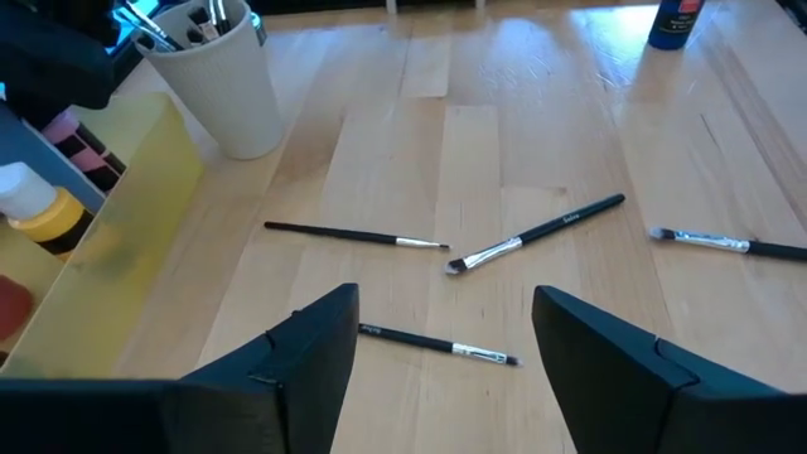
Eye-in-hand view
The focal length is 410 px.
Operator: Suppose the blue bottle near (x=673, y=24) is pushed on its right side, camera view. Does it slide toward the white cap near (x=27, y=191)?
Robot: yes
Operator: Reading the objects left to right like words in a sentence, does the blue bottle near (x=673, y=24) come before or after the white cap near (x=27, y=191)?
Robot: after
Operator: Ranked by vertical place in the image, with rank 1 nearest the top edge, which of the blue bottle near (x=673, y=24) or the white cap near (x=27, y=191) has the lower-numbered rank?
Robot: the blue bottle
